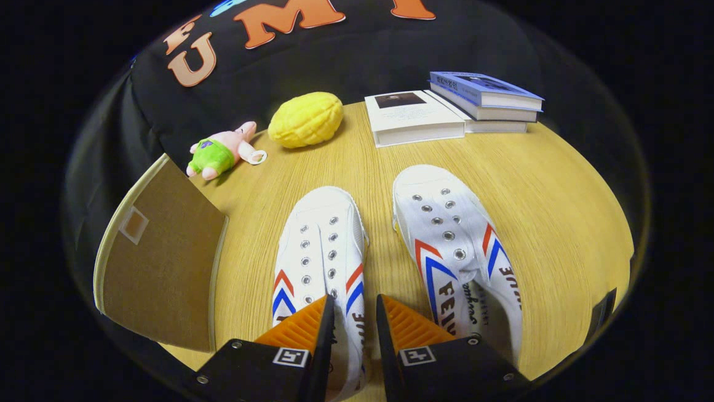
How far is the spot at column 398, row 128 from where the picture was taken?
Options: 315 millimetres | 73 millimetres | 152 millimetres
315 millimetres
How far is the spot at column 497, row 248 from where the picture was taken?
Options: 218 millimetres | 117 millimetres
117 millimetres
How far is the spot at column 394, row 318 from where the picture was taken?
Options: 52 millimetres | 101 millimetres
101 millimetres
